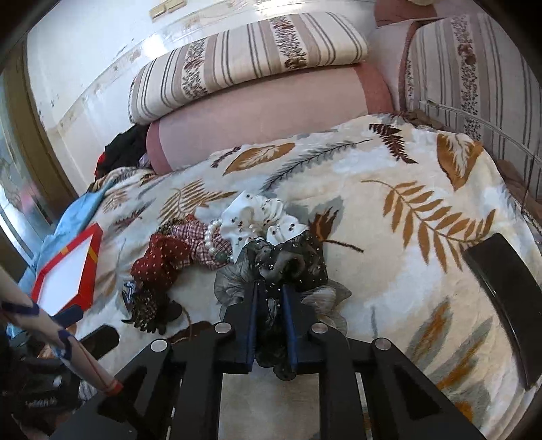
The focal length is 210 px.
Guess how far pixel <255, 125> is from the lens. Give it in centimetres. Answer in JSON. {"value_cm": 51.1}
What distance separates pixel <330, 112> from the camera? Give it in centimetres. Answer in JSON. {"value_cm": 47.0}
Between pixel <371, 117> and pixel <213, 183>, which is further from where the shot was taken? Answer in JSON. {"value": "pixel <371, 117>"}
